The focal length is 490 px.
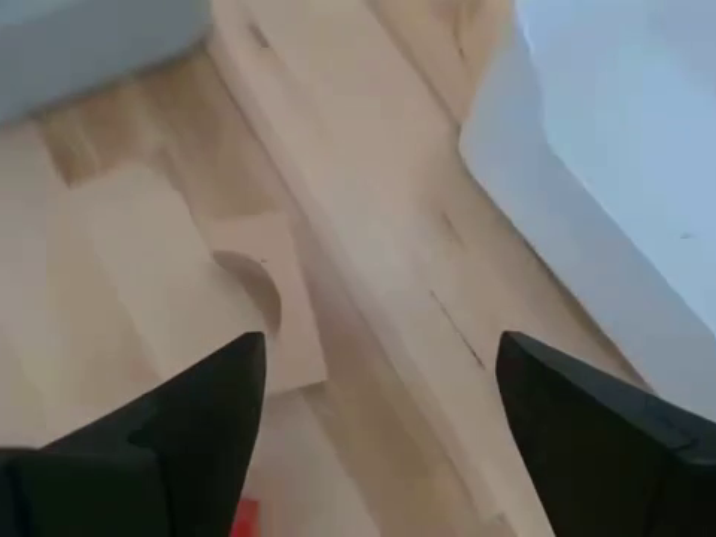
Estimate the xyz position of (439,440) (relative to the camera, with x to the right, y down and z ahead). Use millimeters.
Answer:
(30, 65, 181)

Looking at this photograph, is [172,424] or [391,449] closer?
[172,424]

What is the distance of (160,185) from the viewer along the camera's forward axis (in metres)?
0.193

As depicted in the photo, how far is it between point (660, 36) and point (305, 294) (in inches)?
7.98

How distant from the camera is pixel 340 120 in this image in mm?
207

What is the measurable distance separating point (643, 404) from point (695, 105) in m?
0.207

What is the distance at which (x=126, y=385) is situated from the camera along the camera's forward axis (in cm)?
17.5

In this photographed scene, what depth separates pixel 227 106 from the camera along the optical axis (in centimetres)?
20.4

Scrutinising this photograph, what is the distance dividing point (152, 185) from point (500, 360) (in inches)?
6.03

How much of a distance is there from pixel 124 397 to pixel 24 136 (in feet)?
0.382

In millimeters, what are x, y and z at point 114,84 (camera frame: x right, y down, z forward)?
(-104, -79, 201)

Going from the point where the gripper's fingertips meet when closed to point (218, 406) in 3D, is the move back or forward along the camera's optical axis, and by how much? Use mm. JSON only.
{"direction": "back", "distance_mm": 35}

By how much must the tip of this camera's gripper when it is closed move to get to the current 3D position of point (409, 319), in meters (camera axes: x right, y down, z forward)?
(0.014, 0.001, 0.081)

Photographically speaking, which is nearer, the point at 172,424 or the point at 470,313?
the point at 172,424

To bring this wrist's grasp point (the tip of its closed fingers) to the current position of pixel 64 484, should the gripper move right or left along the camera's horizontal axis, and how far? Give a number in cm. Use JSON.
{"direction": "left", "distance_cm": 3.1}

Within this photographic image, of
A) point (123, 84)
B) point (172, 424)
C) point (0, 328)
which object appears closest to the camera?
point (172, 424)

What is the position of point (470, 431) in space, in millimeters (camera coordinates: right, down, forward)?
(42, 62, 183)

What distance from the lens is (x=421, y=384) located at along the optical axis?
7.29 inches

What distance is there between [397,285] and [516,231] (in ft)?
0.183

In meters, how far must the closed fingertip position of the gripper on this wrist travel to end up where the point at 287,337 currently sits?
0.078

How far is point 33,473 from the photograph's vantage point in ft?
0.119

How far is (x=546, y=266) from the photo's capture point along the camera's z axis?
0.660ft

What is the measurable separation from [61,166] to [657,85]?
261mm

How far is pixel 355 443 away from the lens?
0.178 metres

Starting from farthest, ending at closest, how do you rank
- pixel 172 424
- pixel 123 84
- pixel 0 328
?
pixel 123 84
pixel 0 328
pixel 172 424

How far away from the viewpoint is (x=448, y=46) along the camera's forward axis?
0.219m
